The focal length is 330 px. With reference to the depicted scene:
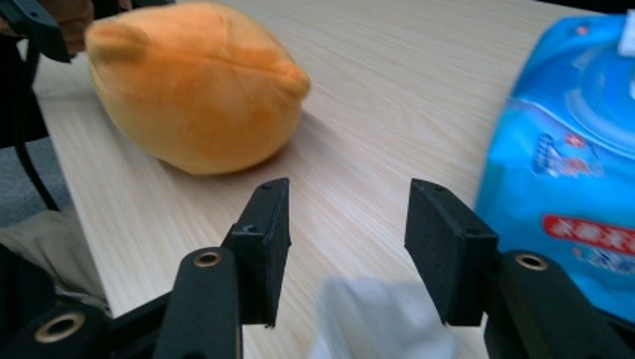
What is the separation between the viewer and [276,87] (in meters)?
0.201

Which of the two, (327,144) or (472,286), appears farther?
(327,144)

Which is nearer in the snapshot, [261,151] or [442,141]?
[261,151]

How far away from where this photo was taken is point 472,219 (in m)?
0.076

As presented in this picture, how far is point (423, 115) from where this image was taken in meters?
0.275

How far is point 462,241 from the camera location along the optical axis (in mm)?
70

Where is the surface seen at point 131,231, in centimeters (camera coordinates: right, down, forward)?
(-11.8, 3.3, 20.6)

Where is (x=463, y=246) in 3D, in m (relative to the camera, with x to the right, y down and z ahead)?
(0.031, 0.014, 0.070)

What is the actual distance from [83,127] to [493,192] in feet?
1.098

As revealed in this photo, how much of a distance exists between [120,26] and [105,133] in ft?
0.480

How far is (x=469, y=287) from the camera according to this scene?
7.2 centimetres

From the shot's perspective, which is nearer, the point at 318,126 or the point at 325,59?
the point at 318,126

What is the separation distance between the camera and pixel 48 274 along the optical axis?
1.023ft

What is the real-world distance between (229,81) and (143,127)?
6.1 centimetres

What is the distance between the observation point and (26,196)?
3.944ft

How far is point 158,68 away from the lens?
180 millimetres

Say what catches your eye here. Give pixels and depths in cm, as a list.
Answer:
- white wipe (382,317): 15.7 cm

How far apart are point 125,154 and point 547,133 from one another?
289 mm
